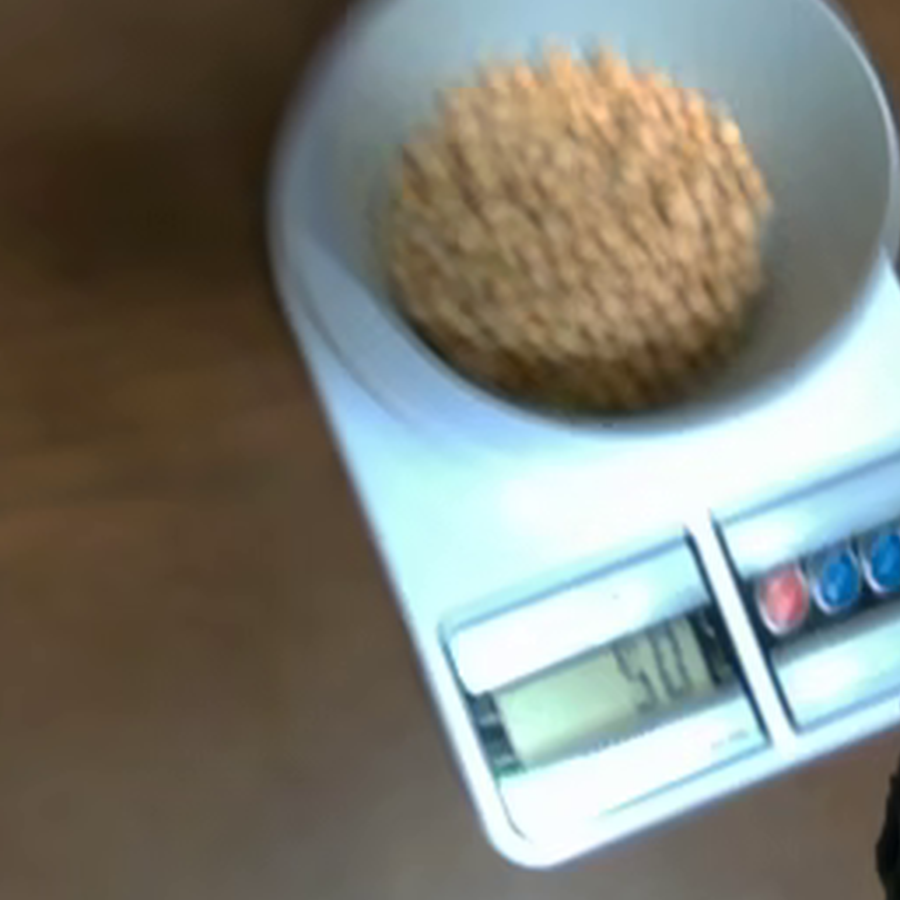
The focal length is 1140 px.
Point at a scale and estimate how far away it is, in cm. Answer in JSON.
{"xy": [716, 569], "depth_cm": 28.2}
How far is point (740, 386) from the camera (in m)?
0.245
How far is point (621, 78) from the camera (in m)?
0.279
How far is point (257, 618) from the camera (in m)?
0.296
